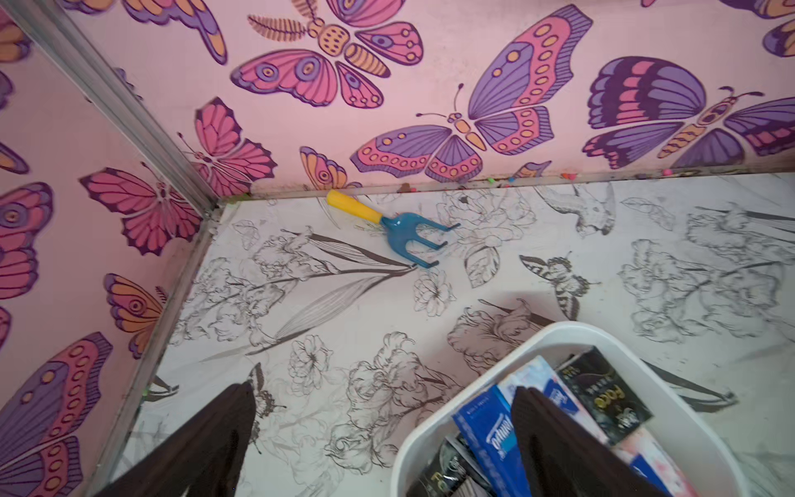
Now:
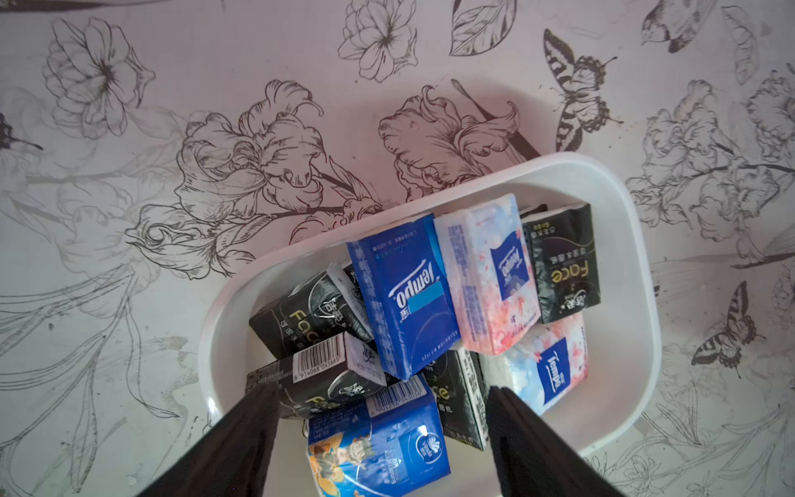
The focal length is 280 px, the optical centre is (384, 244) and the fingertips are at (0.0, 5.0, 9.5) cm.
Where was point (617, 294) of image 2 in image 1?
[659, 406]
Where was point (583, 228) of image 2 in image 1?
[599, 363]
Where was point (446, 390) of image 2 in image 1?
out of view
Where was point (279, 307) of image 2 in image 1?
[423, 475]
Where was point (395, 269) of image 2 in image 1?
[485, 423]
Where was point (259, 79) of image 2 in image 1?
[379, 336]
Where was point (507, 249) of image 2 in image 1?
[550, 391]
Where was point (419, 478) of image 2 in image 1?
out of view
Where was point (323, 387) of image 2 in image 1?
out of view
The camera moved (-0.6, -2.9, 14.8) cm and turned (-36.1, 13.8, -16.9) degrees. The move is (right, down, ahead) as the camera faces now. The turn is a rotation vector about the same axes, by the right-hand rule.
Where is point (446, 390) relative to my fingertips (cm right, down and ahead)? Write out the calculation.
Same point in image 1: out of view, so can't triangulate
Depth ≈ 16.9 cm
Right of the camera ≈ 3.8 cm
Down from the camera ≈ 8.3 cm
Offset = (right, down, depth) - fingertips = (3.8, 8.3, 16.9) - (0.0, 5.0, 9.5) = (3.8, 3.3, 7.4) cm
Would closing now pinch that exact spot? no
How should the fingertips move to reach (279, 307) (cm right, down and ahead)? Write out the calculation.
Same point in image 1: (423, 475)
Lens distortion: small, but non-square pixels can throw off triangulation
Depth ≈ 15.8 cm
Right of the camera ≈ -5.9 cm
Down from the camera ≈ 3.4 cm
Offset = (right, down, depth) - fingertips = (-5.9, 3.4, 15.8) - (0.0, 5.0, 9.5) = (-5.9, -1.6, 6.3) cm
Would closing now pinch that exact spot? no
